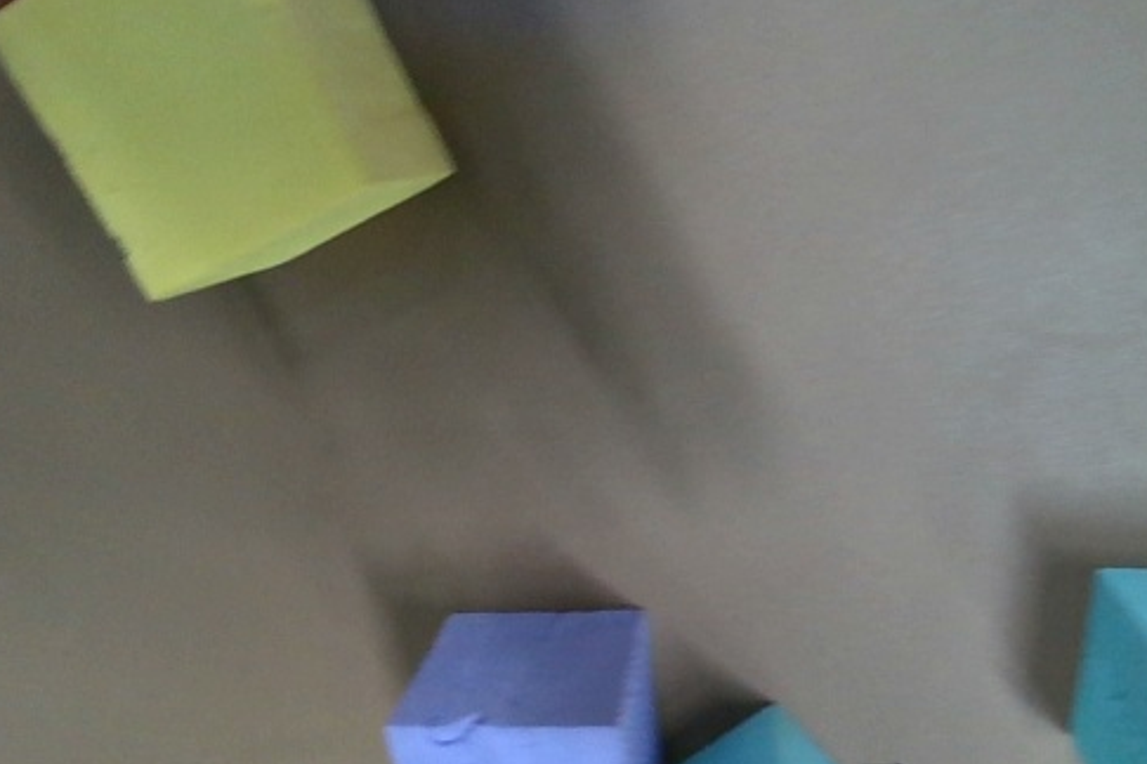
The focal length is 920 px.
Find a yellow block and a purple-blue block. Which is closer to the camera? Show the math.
Yellow block: at (215, 83), depth ≈ 18.0 cm
Purple-blue block: at (520, 732), depth ≈ 22.5 cm
Depths: 18.0 < 22.5
Answer: yellow block
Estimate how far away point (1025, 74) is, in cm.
21.7
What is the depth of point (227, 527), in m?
0.281
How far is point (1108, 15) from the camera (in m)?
0.212
